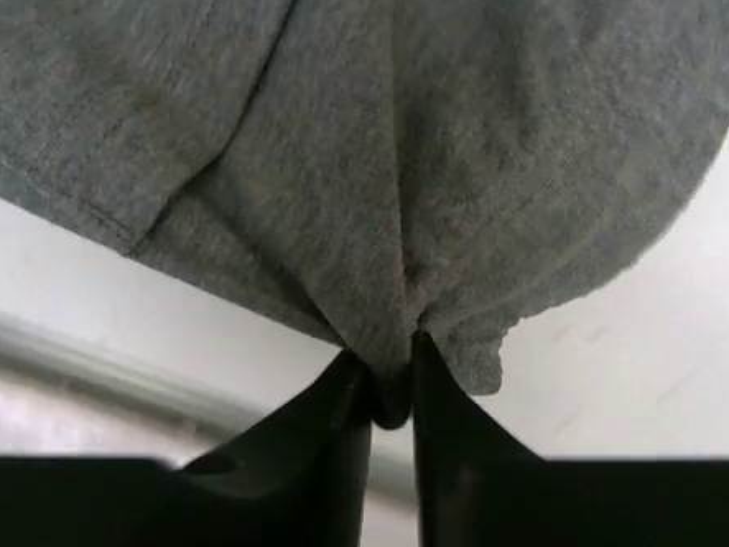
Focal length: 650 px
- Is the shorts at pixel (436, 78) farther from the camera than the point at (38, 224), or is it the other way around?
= point at (38, 224)
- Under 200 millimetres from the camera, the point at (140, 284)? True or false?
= false
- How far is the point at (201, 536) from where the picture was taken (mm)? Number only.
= 46
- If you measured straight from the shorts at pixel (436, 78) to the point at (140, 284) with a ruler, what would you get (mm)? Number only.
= 145
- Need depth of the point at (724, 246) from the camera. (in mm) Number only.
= 228
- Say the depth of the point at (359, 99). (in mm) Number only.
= 184
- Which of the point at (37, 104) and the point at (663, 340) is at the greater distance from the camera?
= point at (663, 340)
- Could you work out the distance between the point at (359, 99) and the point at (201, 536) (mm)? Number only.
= 154
